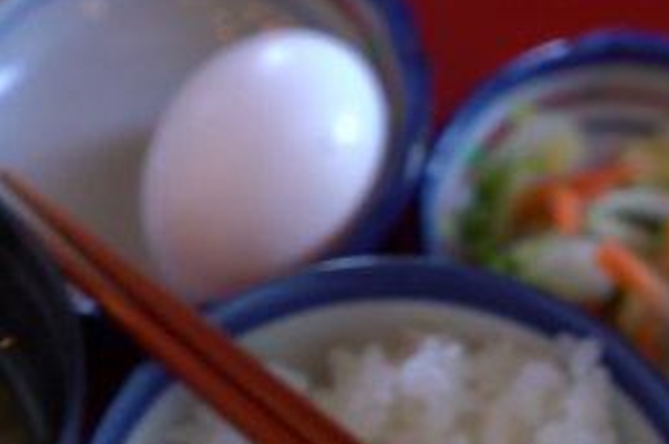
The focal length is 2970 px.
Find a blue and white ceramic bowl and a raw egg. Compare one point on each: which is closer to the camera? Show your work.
Blue and white ceramic bowl: at (135, 32), depth ~ 63.9 cm
Raw egg: at (262, 161), depth ~ 57.7 cm
Comparison: 57.7 < 63.9
Closer: raw egg
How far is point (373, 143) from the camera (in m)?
0.586
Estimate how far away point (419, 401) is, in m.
0.556
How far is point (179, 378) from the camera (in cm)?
53.9
